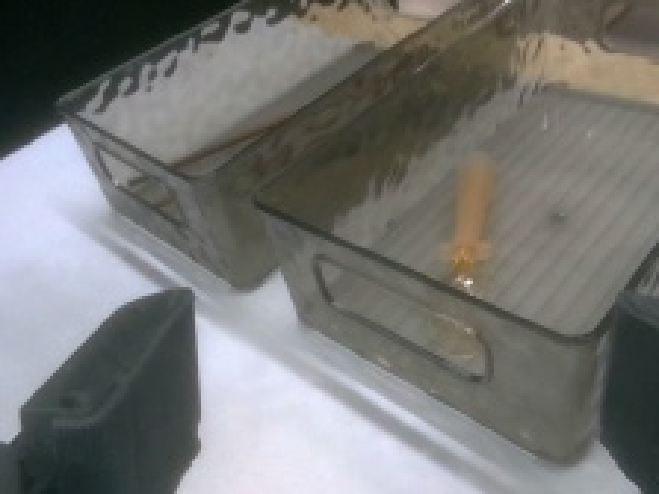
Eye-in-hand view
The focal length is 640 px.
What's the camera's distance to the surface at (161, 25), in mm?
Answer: Approx. 622 mm
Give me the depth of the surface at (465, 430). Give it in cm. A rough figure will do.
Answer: Approx. 26 cm
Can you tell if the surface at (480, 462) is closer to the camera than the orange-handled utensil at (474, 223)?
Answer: Yes
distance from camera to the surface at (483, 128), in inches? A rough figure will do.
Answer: Approx. 16 in
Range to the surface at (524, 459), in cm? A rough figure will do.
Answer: Approx. 24 cm
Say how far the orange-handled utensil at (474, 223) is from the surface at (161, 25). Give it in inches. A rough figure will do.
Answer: Approx. 16 in
